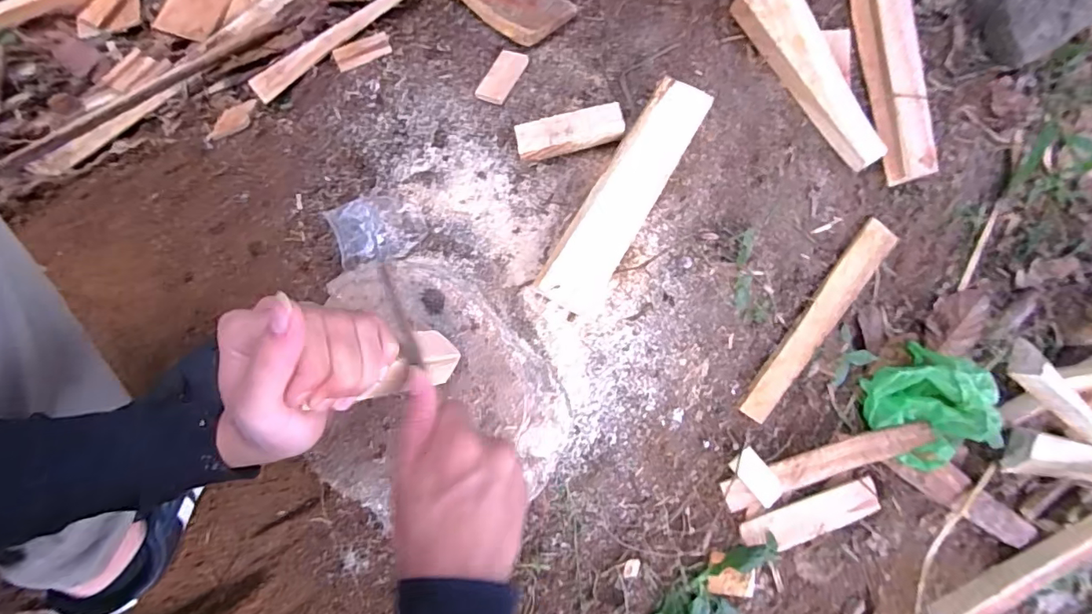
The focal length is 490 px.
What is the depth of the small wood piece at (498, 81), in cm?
59.5
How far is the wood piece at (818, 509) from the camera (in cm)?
65.4
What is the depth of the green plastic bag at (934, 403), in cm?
65.5
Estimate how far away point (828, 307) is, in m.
0.62
